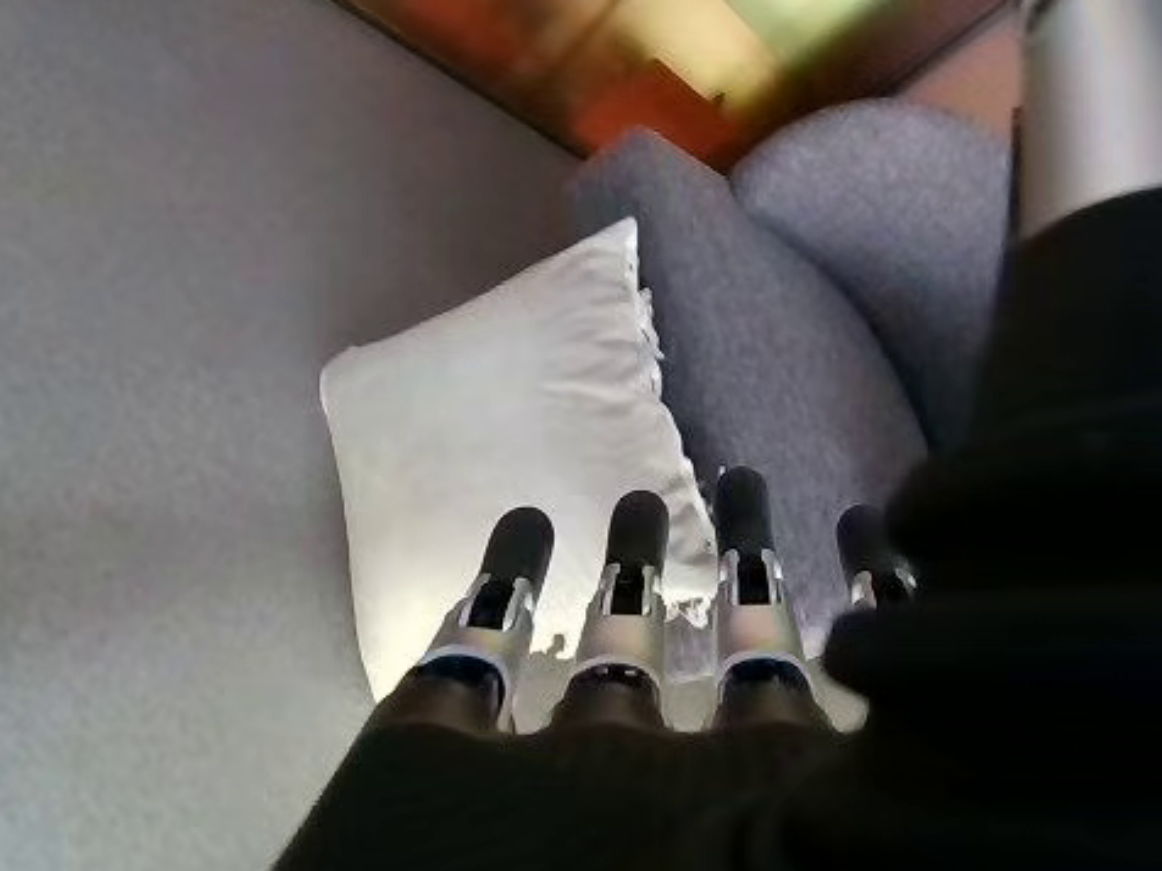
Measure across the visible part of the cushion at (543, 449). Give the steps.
Physical size ≈ 33.7 cm
Opposite edges: (345, 500), (669, 418)
Apparent size = √((669 - 345)² + (500 - 418)²) = 334 px
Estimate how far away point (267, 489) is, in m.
0.77
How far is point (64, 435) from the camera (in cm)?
65.9
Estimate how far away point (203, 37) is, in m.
0.99
